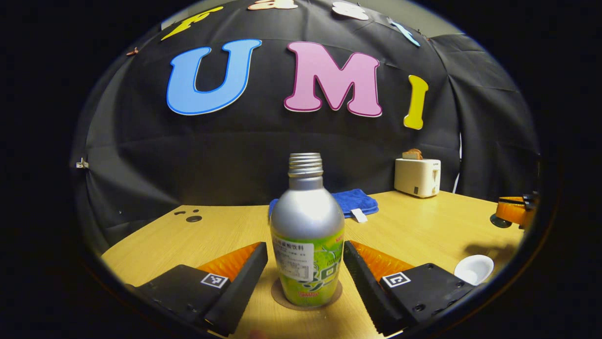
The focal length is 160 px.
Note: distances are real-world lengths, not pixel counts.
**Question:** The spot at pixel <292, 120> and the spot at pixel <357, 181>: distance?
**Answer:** 30.0 centimetres.

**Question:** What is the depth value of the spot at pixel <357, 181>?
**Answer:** 49.3 centimetres.

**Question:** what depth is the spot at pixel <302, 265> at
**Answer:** 10.1 centimetres.

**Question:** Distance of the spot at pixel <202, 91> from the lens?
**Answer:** 35.9 centimetres.

